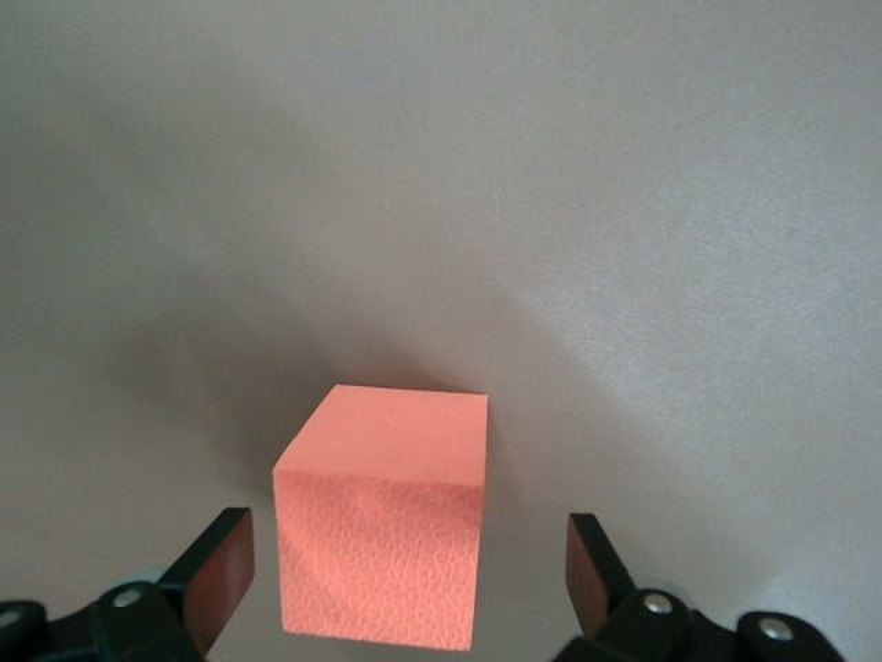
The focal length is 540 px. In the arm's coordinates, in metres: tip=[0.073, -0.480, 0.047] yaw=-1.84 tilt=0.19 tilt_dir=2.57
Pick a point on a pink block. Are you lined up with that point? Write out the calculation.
Pink block: pixel (378, 482)
Where the gripper would land: (411, 539)
Error right in the image ≈ -0.007 m
Error up in the image ≈ 0.025 m
Image right, in the arm's axes = (cos(yaw), sin(yaw)) = (cos(-1.84), sin(-1.84)) = (-0.266, -0.964)
Image up, in the arm's axes = (-sin(yaw), cos(yaw)) = (0.964, -0.266)
Move = error right * image right + error up * image up = -0.007 * (-0.266, -0.964) + 0.025 * (0.964, -0.266) = (0.026, 0.000) m
Goal = tip + move = (0.073, -0.480) + (0.026, 0.000) = (0.099, -0.480) m
Length of the move = sqrt(0.026^2 + 0.000^2) = 0.026 m
Lined up (within 0.02 m)? 0.026 >= 0.02, so no
